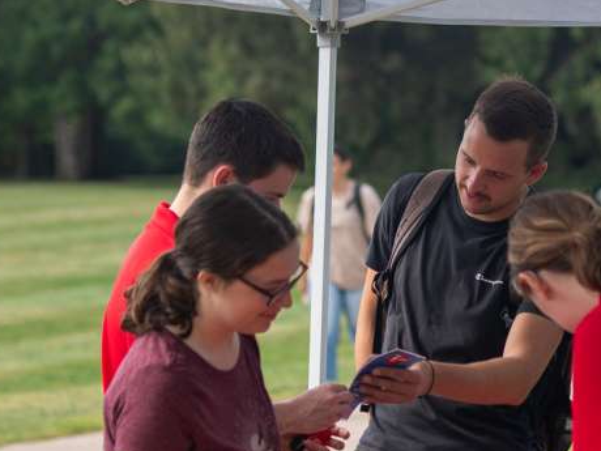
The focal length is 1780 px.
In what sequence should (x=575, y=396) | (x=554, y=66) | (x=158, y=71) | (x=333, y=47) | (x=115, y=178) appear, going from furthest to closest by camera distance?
(x=115, y=178) → (x=158, y=71) → (x=554, y=66) → (x=333, y=47) → (x=575, y=396)

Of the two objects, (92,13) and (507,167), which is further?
(92,13)

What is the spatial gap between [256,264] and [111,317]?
596 mm

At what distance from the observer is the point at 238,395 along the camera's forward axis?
3090mm

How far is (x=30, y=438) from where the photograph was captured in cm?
1181

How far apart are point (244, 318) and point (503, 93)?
128cm

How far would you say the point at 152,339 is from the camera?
9.86 ft

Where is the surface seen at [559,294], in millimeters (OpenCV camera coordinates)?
(407, 109, 2777)

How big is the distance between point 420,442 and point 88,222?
92.9ft

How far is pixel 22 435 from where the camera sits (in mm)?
11873

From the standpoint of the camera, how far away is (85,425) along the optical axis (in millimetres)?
12261

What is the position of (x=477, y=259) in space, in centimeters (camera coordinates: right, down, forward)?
(41, 8, 415)

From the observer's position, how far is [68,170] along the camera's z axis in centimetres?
5319

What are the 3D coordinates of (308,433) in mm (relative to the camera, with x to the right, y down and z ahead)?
(18, 428, 3687)

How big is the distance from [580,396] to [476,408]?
5.01 ft

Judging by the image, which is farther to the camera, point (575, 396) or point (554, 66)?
point (554, 66)

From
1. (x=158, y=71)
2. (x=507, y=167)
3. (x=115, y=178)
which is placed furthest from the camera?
(x=115, y=178)

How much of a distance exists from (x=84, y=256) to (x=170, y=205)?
2320 centimetres

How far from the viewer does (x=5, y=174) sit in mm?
56914

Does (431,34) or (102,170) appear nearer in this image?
(431,34)

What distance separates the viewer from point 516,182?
4.12 meters

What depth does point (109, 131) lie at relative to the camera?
181ft

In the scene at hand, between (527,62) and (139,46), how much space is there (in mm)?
11711
